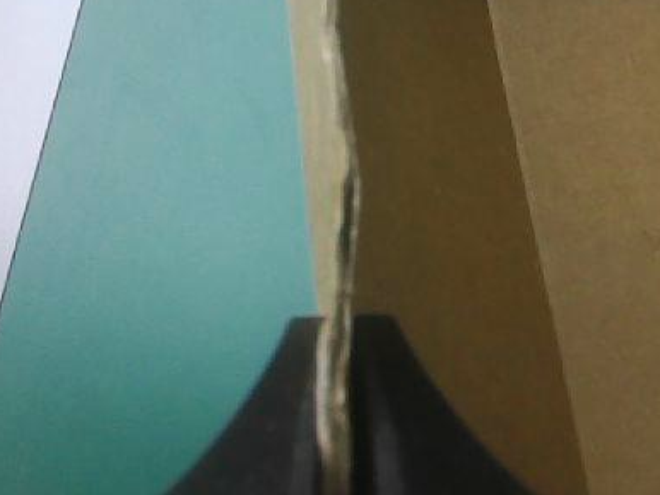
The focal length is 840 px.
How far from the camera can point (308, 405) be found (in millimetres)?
93

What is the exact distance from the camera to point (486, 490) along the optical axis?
0.078 meters

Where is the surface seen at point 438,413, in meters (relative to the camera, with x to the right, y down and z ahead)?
(0.012, 0.018, 0.093)

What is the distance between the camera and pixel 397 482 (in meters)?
0.080

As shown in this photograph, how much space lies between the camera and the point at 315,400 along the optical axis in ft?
0.311

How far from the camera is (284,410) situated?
92 millimetres

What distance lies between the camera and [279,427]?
0.292 feet

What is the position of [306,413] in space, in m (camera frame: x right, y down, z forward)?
(-0.002, 0.017, 0.092)

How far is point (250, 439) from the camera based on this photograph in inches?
3.44

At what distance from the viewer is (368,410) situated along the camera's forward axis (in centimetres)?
9.4

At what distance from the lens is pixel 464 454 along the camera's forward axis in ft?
0.279
